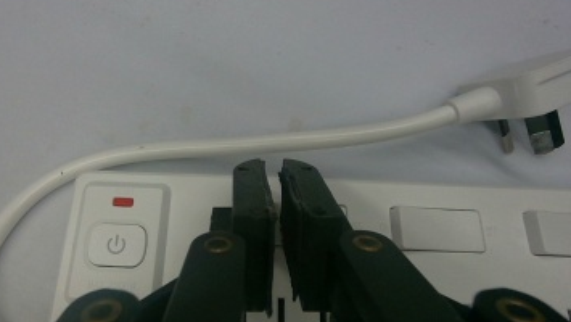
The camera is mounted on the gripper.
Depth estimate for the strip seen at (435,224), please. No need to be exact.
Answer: about 11 centimetres
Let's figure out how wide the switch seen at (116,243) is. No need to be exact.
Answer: about 2 centimetres
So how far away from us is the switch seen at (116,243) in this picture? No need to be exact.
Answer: about 11 centimetres
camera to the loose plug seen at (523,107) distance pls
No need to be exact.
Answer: about 12 centimetres
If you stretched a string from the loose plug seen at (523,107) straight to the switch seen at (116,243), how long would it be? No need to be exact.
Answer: about 15 centimetres
